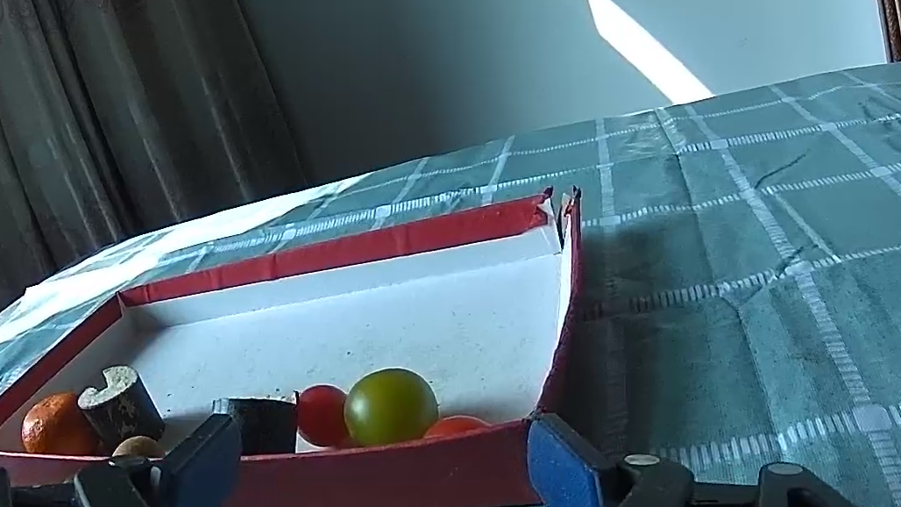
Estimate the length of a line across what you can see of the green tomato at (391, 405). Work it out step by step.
Physical size ≈ 3.3 cm
Edge pixels: (344, 414), (435, 398)
Size in the image = √((435 - 344)² + (414 - 398)²) = 92 px
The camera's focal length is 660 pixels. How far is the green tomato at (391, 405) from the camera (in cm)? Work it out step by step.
Distance from the camera = focal length · physical size / size in the image = 660 · 3.3 / 92 = 23.7 cm
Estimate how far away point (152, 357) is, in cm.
40.2
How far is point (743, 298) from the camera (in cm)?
25.3
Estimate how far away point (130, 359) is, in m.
0.41
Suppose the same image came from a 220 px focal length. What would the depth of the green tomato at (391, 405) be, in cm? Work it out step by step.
Distance from the camera = focal length · physical size / size in the image = 220 · 3.3 / 92 = 7.9 cm
